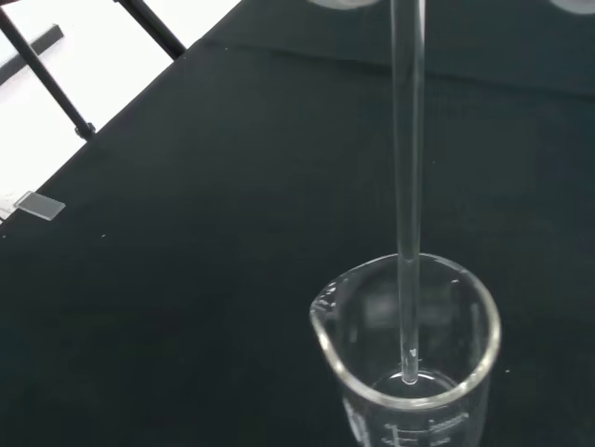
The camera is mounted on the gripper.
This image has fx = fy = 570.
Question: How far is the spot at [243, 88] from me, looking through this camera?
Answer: Roughly 51.5 cm

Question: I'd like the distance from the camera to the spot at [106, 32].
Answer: Roughly 214.5 cm

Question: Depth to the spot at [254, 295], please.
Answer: Roughly 36.1 cm

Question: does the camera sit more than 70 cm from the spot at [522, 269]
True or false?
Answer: False

